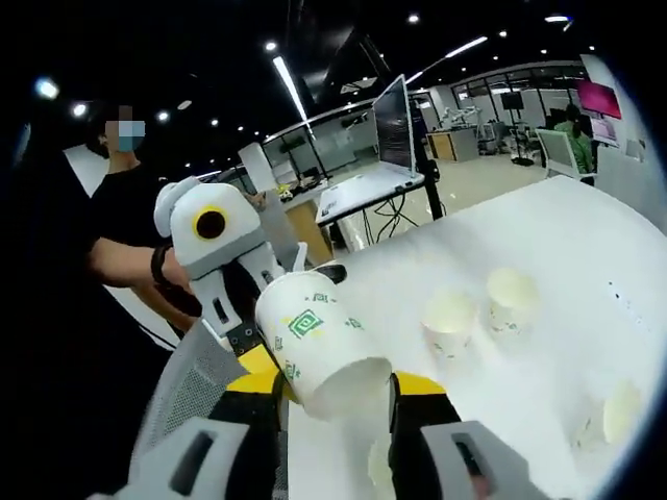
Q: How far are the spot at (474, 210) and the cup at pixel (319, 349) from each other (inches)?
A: Best guess: 25.1in.
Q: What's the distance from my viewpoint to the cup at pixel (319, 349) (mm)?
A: Roughly 105mm from the viewpoint.
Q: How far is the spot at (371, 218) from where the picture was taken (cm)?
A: Somewhere near 274.5cm.
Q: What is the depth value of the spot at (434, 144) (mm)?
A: I'd estimate 3971mm.
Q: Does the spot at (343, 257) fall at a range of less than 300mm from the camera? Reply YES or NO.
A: NO
